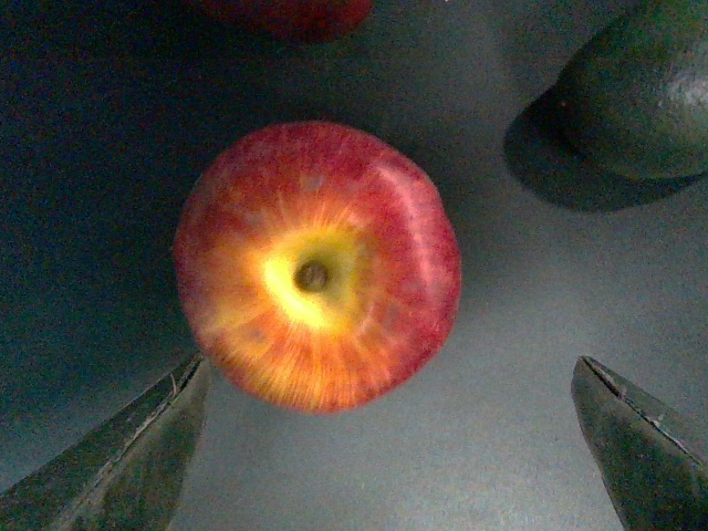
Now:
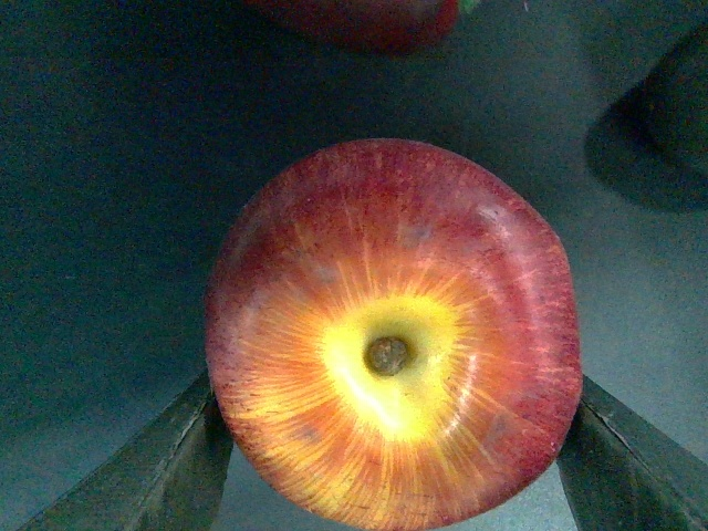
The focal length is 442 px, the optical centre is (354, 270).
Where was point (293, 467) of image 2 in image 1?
moved
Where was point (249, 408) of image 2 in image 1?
moved
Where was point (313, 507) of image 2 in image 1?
moved
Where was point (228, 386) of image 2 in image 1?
moved
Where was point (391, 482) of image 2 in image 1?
moved
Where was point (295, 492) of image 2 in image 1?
moved
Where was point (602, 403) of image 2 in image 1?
on the gripper
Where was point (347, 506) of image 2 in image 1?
moved
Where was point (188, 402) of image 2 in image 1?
on the gripper
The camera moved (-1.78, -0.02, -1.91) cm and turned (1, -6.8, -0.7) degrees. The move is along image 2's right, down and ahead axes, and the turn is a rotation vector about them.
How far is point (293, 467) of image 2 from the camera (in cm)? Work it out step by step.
Same point in image 1: it moved, so can't triangulate
Estimated depth ≈ 7.2 cm
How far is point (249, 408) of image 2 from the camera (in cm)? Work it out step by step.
Same point in image 1: it moved, so can't triangulate
Estimated depth ≈ 7.2 cm
